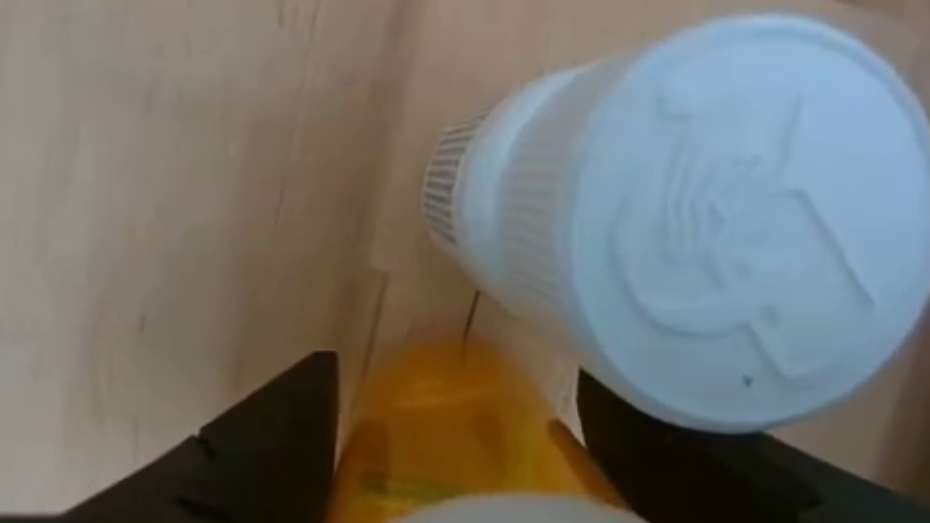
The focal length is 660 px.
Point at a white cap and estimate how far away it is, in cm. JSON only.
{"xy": [754, 219], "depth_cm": 4.8}
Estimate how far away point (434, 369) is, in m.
0.107
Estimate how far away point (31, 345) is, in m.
0.110
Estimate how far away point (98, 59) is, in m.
0.105
